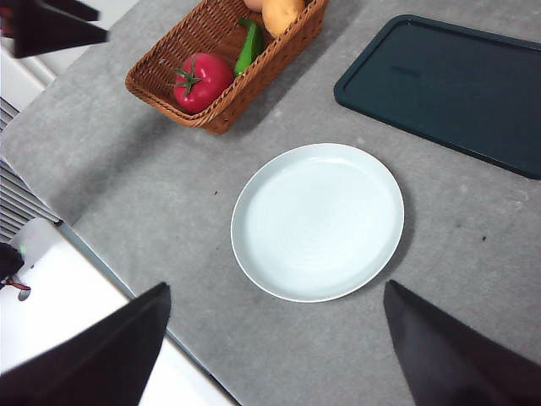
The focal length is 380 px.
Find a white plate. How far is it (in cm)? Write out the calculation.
Location: (319, 222)
Edges: (231, 222), (403, 222)
Size in the image = 403 - 231 = 172 px
Real size ≈ 18.3 cm
Depth = focal length × real size / size in the image = 380 × 18.3 / 172 = 40.4 cm
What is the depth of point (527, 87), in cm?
40.7
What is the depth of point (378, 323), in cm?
34.6
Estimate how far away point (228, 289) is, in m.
0.408
